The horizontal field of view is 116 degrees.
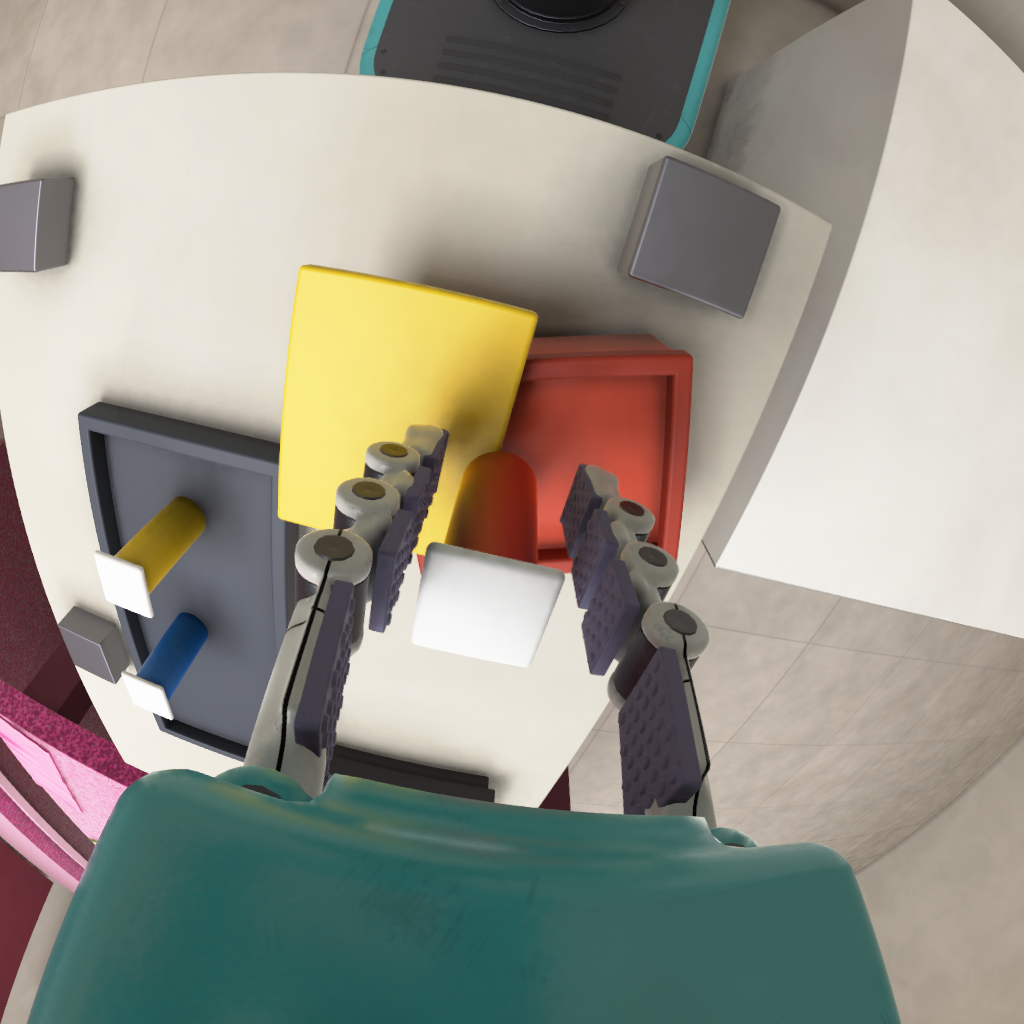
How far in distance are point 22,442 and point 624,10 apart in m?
0.83

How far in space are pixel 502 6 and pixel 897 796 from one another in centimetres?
352.9

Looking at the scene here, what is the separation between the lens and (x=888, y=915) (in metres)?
2.18

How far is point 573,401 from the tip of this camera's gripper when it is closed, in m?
0.06

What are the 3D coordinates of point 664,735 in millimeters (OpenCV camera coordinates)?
(25, 37, 76)

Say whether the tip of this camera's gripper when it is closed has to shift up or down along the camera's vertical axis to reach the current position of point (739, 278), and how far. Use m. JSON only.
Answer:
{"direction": "up", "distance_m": 0.093}

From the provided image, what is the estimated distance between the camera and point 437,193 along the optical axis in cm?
18.9

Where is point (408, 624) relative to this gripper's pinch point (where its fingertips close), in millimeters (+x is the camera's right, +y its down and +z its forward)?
(-63, 73, 161)

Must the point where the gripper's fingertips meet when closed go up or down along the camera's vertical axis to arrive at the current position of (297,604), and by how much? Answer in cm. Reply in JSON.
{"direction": "down", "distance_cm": 2.0}

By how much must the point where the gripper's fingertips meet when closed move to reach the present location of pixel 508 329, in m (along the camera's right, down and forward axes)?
(0.001, -0.057, 0.009)

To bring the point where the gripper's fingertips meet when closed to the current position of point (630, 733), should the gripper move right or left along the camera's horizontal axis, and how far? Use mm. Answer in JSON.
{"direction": "right", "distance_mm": 25}

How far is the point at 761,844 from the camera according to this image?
6.883ft

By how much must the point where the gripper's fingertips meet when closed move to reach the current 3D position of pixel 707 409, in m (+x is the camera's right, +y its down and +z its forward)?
(0.099, -0.049, 0.087)

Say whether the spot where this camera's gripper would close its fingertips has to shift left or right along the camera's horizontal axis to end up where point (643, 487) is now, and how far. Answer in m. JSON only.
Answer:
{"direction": "right", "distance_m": 0.057}

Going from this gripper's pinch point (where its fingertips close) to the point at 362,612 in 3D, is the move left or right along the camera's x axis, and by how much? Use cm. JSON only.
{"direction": "left", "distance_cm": 2.8}

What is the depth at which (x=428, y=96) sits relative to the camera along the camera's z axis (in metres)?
0.17

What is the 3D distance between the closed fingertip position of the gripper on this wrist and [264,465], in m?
0.15

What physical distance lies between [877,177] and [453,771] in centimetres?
63.9

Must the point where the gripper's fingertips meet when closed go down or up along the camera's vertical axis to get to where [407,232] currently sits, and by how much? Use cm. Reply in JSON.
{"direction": "up", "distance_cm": 12.1}

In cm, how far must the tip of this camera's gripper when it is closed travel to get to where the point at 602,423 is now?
6.7
